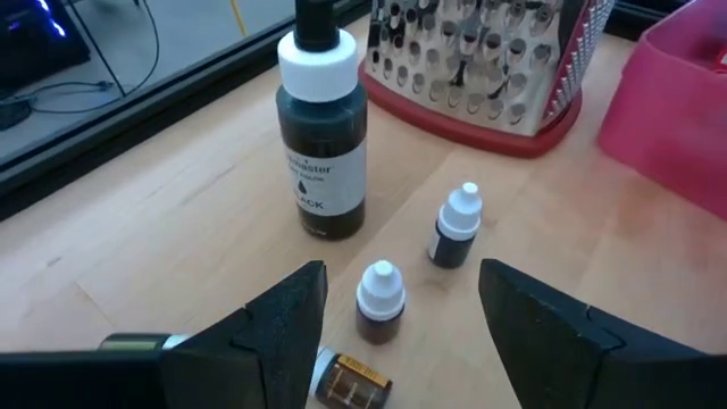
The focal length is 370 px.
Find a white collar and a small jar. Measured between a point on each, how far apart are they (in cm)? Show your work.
White collar: at (318, 75), depth ≈ 11.9 cm
Small jar: at (345, 382), depth ≈ 12.8 cm
Gap in the image plane ≈ 10.4 cm
Depth gap = 12.8 − 11.9 = 0.9 cm
Total distance = √(gap in the image plane² + depth gap²) = √(10.4² + 0.9²) = 10.4 cm
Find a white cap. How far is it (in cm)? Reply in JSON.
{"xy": [381, 301], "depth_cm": 12.7}
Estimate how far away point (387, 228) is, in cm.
19.1
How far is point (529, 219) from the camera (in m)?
0.195
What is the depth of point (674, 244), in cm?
18.6
